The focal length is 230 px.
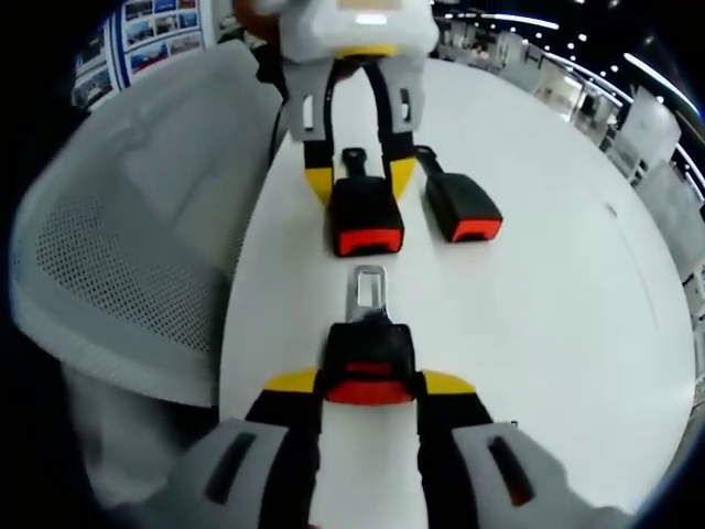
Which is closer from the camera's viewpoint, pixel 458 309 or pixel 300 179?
pixel 458 309

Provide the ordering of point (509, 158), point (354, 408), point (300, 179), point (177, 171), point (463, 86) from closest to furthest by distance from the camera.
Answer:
point (354, 408) → point (177, 171) → point (300, 179) → point (509, 158) → point (463, 86)

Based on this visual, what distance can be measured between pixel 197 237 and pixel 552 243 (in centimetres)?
34.9

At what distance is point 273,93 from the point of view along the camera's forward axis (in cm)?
29.7

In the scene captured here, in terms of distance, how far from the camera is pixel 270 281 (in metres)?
0.17

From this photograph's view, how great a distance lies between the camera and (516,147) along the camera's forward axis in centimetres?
29.7

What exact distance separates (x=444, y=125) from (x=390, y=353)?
366mm

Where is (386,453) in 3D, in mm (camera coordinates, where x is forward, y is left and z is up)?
(107, -16, -109)

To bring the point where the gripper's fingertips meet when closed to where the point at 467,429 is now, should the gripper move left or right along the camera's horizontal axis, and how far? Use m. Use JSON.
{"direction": "right", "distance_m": 0.029}

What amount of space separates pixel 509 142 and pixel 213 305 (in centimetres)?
48.4

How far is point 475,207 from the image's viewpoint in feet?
0.54

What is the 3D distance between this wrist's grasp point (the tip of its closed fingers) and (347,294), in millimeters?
59

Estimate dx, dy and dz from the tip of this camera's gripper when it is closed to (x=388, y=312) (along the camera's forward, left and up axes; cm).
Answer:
(2.9, -1.5, 3.4)

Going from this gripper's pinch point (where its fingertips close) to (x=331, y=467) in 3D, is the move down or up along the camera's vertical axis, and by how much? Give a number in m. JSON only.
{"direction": "down", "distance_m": 0.057}

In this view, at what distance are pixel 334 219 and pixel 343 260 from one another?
32mm

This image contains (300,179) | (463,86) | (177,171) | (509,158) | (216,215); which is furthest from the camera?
(463,86)

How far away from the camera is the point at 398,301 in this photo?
15.8cm

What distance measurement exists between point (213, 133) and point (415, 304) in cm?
26.0

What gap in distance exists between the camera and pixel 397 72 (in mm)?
110

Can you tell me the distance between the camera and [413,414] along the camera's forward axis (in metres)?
0.12

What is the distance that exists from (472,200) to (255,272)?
0.603 ft

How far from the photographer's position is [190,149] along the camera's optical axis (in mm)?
152

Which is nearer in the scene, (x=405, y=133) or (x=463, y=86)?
(x=405, y=133)

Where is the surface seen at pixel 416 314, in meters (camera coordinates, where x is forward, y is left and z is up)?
(0.153, -0.039, -0.030)

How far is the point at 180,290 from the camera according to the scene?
5.38 inches

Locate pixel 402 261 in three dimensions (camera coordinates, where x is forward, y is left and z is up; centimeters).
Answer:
(17.5, -3.3, 0.7)

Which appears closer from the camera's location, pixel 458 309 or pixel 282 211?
pixel 458 309
